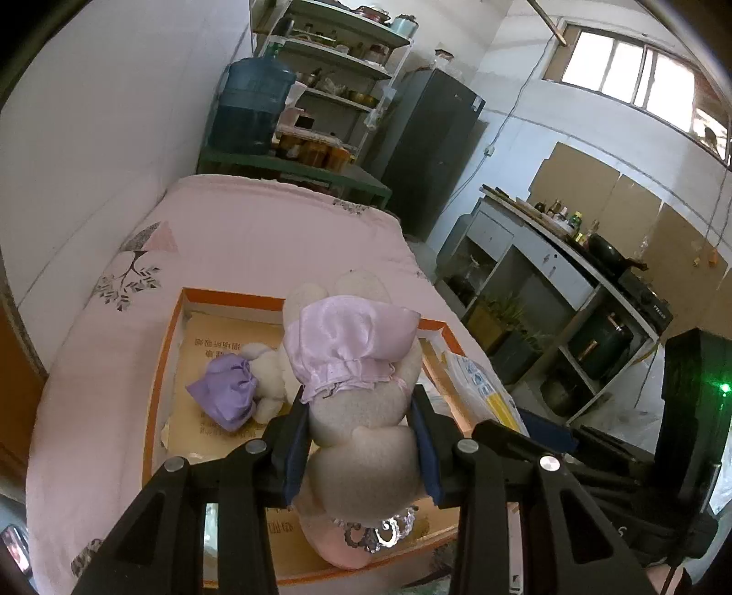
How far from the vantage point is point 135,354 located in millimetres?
176

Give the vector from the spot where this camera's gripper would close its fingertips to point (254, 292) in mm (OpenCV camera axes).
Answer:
(-121, -65, 167)

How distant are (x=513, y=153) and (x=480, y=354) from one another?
2.099m

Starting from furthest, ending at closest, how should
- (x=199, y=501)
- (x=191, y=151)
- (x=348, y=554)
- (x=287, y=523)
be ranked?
(x=191, y=151) > (x=287, y=523) > (x=348, y=554) > (x=199, y=501)

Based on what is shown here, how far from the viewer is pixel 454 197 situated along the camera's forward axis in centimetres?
224.2

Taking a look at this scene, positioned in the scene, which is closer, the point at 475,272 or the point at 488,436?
the point at 488,436

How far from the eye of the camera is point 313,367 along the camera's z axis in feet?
0.339

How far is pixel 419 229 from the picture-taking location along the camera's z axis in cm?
245.5

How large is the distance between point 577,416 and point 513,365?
0.421 meters

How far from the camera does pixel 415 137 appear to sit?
178.7 cm

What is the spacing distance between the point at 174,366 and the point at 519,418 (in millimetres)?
253

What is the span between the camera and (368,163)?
6.842ft

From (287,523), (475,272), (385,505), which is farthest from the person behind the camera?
(475,272)

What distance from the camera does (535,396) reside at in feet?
3.629

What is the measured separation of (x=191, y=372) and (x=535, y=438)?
26.3cm

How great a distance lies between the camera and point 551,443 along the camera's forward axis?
5.84 inches

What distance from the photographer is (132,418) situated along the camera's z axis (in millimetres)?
141

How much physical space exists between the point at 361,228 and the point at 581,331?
1.105 meters

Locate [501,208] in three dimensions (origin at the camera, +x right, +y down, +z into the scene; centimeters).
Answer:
(73.4, -59.3, 127.3)

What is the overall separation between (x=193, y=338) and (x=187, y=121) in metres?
0.618

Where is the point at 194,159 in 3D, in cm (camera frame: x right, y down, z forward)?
(-54.5, -51.7, 67.8)

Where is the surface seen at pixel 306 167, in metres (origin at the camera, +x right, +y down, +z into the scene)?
(-0.214, -0.577, 0.938)

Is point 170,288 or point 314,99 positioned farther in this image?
point 314,99

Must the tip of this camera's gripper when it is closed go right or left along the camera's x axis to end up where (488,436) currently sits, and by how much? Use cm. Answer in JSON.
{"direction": "right", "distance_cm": 7.0}

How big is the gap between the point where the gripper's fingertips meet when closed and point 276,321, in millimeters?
160

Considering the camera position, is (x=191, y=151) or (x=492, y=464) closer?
(x=492, y=464)

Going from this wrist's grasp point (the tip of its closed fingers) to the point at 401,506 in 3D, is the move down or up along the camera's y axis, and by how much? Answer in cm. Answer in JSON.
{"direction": "down", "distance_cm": 3.2}
